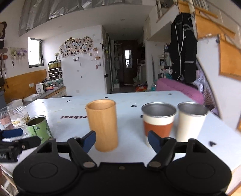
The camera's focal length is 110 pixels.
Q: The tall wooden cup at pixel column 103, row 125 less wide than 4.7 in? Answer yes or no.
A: yes
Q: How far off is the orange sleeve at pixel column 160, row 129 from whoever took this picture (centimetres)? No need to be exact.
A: Looks like 23 cm.
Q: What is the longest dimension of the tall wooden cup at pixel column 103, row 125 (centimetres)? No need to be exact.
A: Looks like 13 cm.
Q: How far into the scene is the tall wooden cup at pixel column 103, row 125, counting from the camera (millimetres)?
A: Around 233 mm.
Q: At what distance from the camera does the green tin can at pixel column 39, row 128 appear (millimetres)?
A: The green tin can at pixel column 39, row 128 sits about 244 mm away.
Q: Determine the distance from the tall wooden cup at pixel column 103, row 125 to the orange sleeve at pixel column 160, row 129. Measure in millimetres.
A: Roughly 122 mm.
